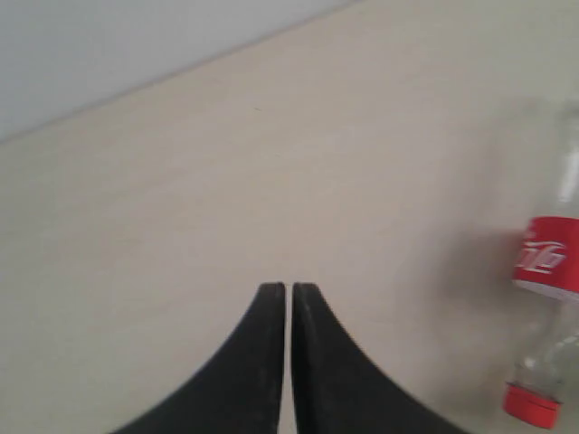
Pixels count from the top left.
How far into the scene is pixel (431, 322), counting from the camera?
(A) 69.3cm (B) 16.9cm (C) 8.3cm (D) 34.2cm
(D)
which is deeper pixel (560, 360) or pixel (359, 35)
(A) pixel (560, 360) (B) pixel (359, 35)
(B)
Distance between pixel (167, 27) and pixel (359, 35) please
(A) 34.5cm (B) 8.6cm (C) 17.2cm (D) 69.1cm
(C)
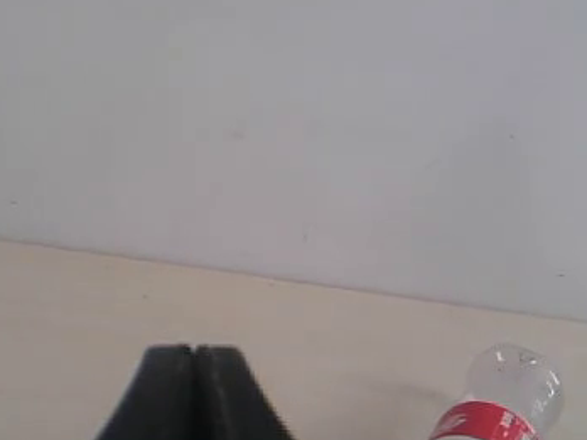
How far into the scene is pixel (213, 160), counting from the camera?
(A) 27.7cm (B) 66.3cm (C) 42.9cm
(B)
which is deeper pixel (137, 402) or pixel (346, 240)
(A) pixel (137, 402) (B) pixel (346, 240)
(B)
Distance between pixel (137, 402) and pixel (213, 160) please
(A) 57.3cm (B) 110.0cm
(A)
